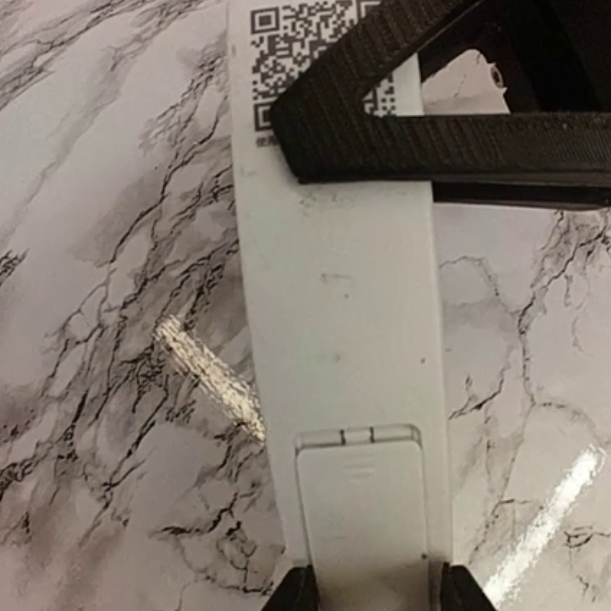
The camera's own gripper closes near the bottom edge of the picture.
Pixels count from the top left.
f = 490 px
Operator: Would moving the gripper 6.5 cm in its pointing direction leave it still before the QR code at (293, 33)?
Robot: no
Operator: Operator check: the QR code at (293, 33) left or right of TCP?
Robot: left
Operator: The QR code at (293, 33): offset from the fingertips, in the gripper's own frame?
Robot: left 1.6 cm / up 10.5 cm / forward 2.8 cm
